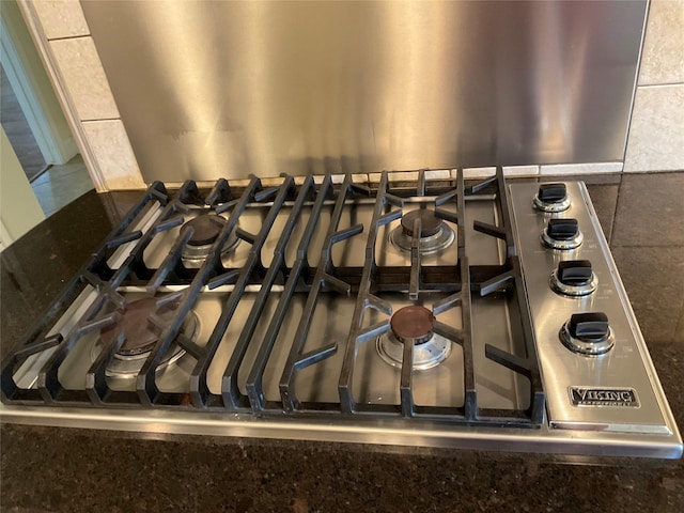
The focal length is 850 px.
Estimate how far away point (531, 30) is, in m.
1.123
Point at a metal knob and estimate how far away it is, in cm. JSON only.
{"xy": [588, 333], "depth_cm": 87.3}
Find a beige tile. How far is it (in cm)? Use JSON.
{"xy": [84, 78], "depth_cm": 127.9}
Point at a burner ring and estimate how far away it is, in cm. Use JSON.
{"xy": [141, 345], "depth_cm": 96.9}
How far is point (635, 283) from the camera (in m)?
0.985
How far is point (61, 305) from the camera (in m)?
1.066
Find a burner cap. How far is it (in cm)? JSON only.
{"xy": [134, 328], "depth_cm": 98.7}
